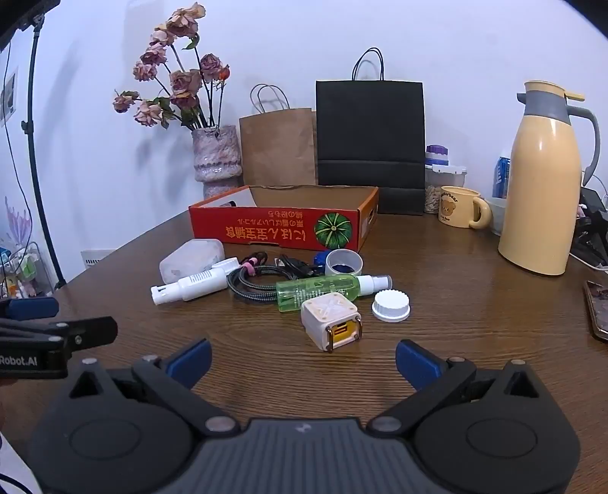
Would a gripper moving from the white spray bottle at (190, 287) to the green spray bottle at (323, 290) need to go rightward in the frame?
yes

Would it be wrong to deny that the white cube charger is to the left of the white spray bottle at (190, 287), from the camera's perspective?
no

